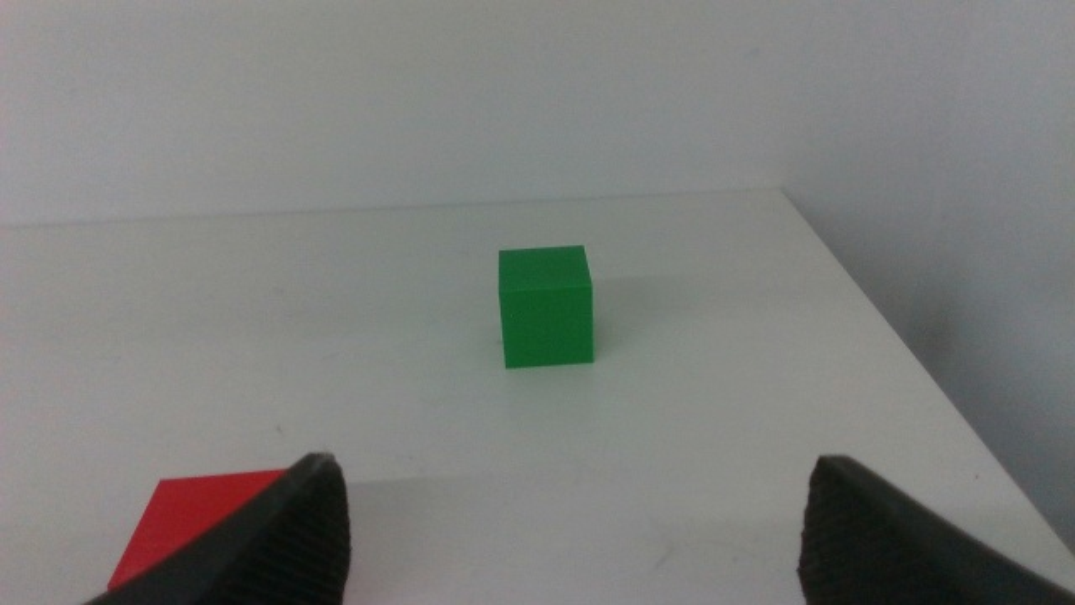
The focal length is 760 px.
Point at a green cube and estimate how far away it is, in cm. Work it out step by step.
Location: (546, 286)
Edge pixels: (543, 249), (550, 363)
Size in pixels = √((550 - 543)² + (363 - 249)²) = 114 px
True size ≈ 6.6 cm
Distance from the camera = focal length · true size / size in pixels = 760 · 6.6 / 114 = 44.0 cm
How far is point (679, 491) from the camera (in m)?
0.336
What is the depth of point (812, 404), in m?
0.387
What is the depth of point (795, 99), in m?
0.611
